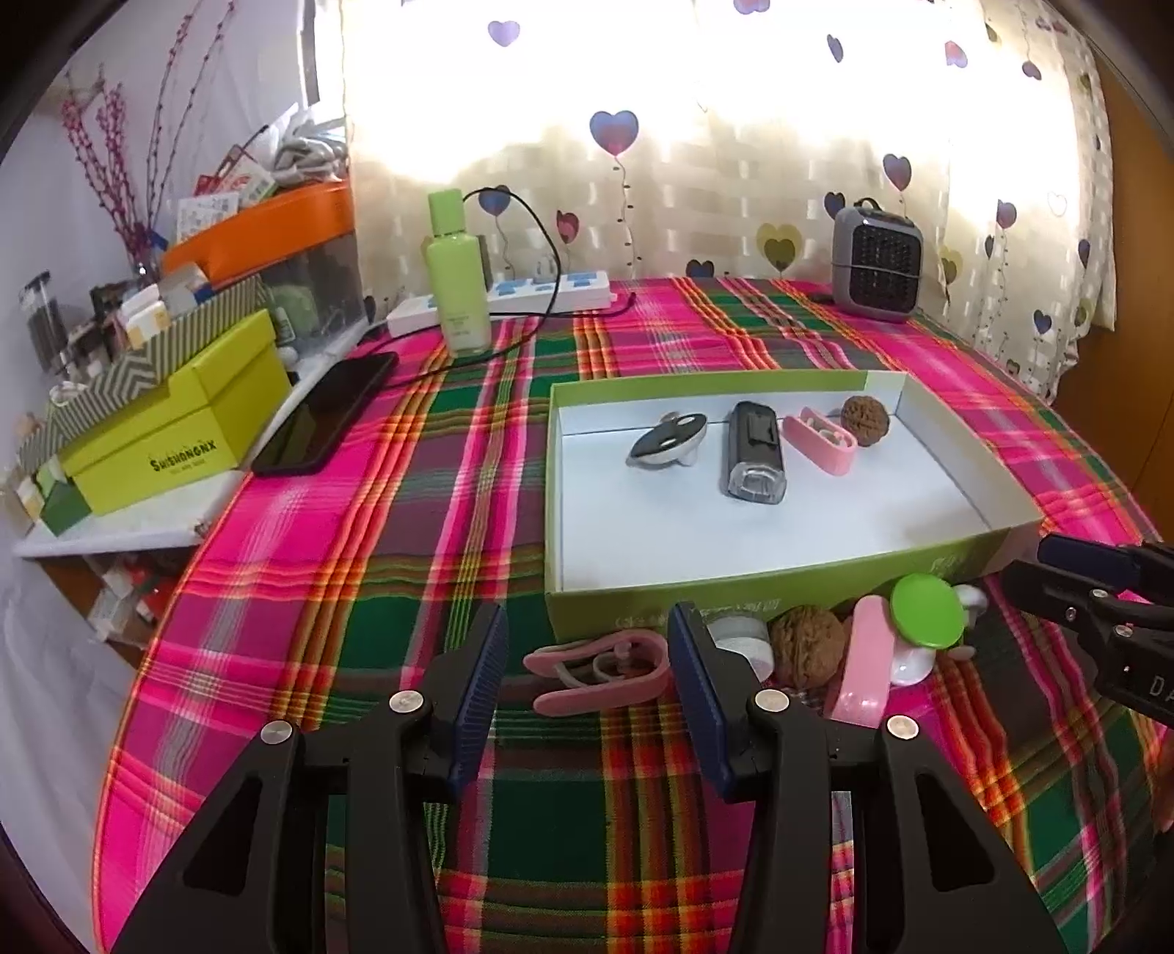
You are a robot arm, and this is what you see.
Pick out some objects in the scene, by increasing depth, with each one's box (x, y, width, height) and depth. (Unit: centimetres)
1. pink clip: [824, 595, 73, 133]; 11.5 cm
2. green round lid: [890, 574, 76, 76]; 12.3 cm
3. brown walnut: [770, 605, 77, 85]; 13.2 cm
4. pink clip: [522, 629, 149, 88]; 14.7 cm
5. green white cardboard box: [545, 370, 498, 271]; 19.9 cm
6. pink clip: [783, 407, 75, 69]; 21.6 cm
7. black white oval gadget: [628, 413, 79, 54]; 22.5 cm
8. brown walnut: [840, 396, 50, 52]; 22.7 cm
9. black smartphone: [252, 352, 146, 125]; 28.3 cm
10. green bottle: [425, 189, 67, 169]; 32.6 cm
11. orange storage box lid: [161, 181, 193, 107]; 35.3 cm
12. gray portable heater: [832, 198, 91, 123]; 36.9 cm
13. white power strip: [386, 271, 227, 67]; 43.7 cm

